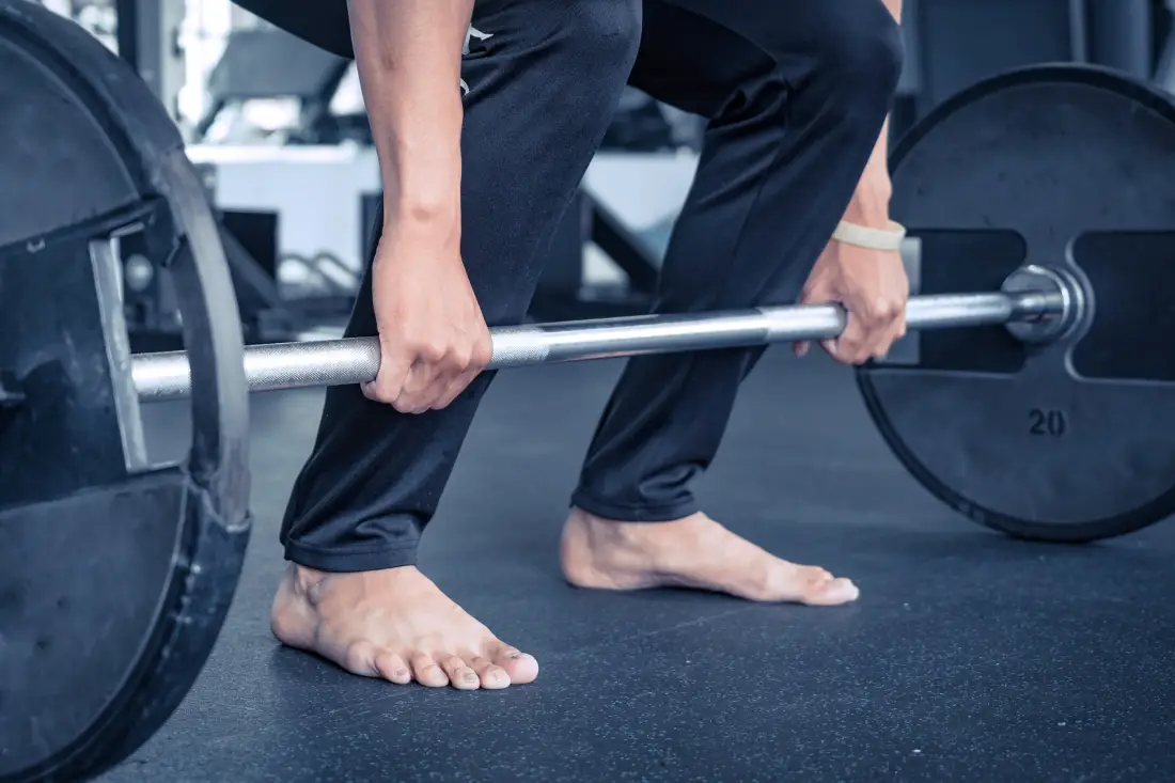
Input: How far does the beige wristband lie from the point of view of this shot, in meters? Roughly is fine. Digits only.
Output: 1.9
